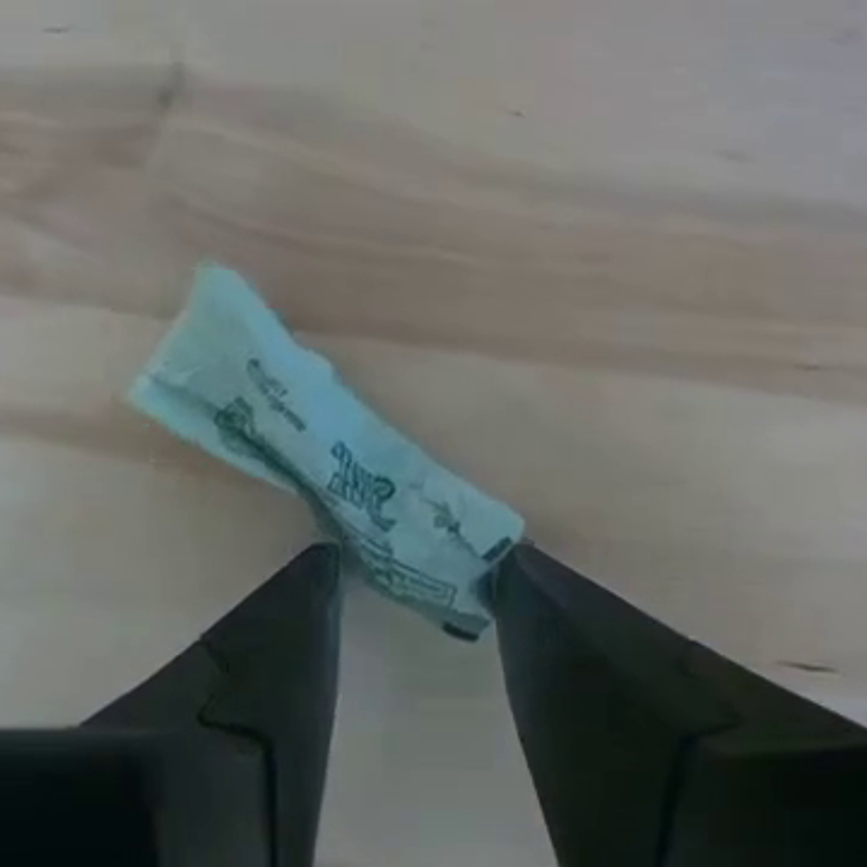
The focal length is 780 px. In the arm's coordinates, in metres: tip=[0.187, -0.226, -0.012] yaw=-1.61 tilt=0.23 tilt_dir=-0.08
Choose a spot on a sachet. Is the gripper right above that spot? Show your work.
Sachet: at (295, 458)
Going straight down, the gripper lands at: (420, 570)
Gap right in the picture: about -0.017 m
Gap up in the picture: about 0.016 m
Picture right, in the arm's axes = (cos(yaw), sin(yaw)) = (cos(-1.61), sin(-1.61)) = (-0.039, -0.999)
Picture up, in the arm's axes = (-sin(yaw), cos(yaw)) = (0.999, -0.039)
Move = gap right * picture right + gap up * picture up = -0.017 * (-0.039, -0.999) + 0.016 * (0.999, -0.039) = (0.017, 0.016) m
Goal = tip + move = (0.187, -0.226) + (0.017, 0.016) = (0.204, -0.210) m
Length of the move = sqrt(0.017^2 + 0.016^2) = 0.023 m
Lined up (within 0.02 m)? 0.023 >= 0.02, so no
